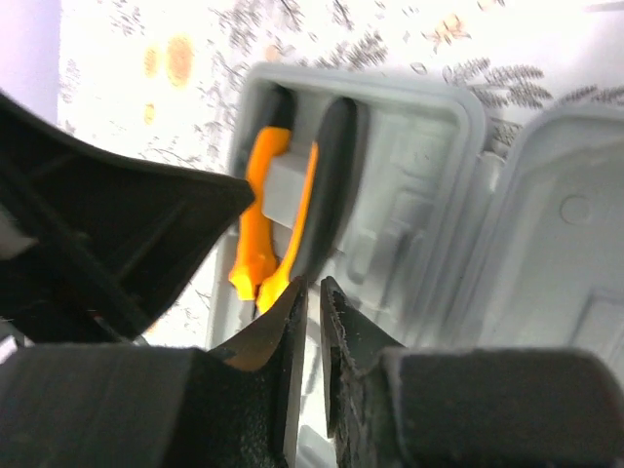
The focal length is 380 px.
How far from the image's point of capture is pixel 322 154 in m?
0.157

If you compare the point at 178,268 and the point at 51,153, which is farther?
the point at 178,268

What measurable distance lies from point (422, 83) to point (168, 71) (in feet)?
0.654

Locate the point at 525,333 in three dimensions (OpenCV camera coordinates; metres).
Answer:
(0.073, 0.033, 0.131)

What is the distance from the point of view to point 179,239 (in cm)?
15.4

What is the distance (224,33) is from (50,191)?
0.157m

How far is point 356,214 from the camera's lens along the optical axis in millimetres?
171

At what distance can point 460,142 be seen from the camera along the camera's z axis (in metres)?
0.142

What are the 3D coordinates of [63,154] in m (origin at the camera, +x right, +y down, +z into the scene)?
(-0.076, -0.025, 0.115)

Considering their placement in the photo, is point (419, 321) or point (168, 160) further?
point (168, 160)

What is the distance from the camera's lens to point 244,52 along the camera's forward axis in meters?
0.215

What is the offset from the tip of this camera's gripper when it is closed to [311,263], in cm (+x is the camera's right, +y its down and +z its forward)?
(-0.1, -0.8, 1.6)

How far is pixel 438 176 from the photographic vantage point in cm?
14.9

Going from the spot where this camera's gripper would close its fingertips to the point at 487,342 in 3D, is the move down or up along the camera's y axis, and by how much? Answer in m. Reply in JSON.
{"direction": "down", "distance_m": 0.019}

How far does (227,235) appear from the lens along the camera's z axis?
0.755 ft

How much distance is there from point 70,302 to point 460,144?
0.143 metres

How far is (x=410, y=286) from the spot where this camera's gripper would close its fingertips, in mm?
39

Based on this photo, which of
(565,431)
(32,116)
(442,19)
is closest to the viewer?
(565,431)

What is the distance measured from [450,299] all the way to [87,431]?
0.440 feet

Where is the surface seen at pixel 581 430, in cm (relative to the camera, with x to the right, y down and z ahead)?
(2.1, 1.5, 3.0)

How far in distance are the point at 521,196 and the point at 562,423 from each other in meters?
0.116

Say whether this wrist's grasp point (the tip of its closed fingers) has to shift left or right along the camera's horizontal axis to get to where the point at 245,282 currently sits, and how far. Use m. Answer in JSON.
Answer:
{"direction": "left", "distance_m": 0.033}

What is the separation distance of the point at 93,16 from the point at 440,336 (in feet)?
1.317

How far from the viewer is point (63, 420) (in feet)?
0.100

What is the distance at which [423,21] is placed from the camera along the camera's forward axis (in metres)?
0.147

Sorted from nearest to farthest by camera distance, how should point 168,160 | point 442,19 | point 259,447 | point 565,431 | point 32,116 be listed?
point 565,431, point 259,447, point 32,116, point 442,19, point 168,160

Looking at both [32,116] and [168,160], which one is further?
[168,160]
